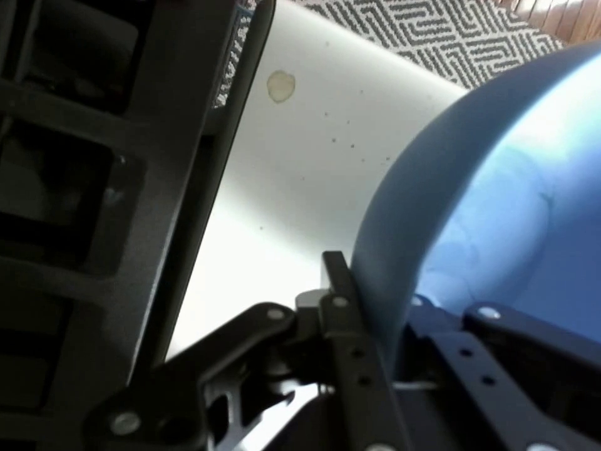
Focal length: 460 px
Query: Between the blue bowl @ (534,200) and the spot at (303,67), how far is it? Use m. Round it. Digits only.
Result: 0.12
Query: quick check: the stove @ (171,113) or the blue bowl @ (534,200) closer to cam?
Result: stove
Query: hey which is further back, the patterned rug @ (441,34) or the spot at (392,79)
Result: patterned rug @ (441,34)
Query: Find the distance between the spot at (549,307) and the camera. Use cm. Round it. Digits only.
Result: 22
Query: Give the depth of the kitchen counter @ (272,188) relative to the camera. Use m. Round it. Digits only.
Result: 0.20
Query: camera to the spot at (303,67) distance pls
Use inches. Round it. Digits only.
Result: 8
